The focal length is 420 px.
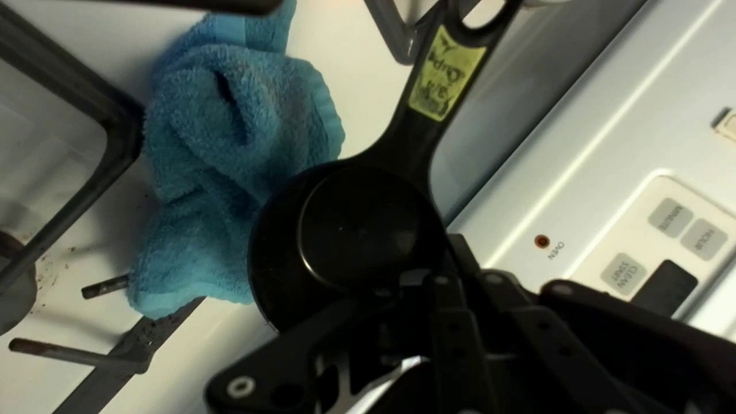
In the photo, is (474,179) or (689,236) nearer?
(689,236)

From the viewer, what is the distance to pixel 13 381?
268 millimetres

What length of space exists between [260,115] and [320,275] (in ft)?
0.230

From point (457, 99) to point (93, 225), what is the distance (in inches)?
9.38

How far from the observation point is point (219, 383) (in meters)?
0.085

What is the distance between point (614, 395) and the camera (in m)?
0.074

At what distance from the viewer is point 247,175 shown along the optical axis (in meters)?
0.172

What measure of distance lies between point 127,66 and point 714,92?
31.3cm

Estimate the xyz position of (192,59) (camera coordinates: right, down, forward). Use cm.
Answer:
(-7.7, -6.5, 18.3)

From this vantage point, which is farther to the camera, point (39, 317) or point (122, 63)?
point (39, 317)

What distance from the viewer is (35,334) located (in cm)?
27.1

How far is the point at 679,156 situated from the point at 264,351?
0.810ft

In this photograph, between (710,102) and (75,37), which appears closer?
(75,37)

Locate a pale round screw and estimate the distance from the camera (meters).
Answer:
[240,387], 0.085 meters

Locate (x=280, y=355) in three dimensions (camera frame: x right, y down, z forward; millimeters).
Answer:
(-20, 32, 94)

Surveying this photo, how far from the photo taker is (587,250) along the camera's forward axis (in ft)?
0.758

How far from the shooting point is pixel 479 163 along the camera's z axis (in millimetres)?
317

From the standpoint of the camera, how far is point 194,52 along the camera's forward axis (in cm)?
18.8
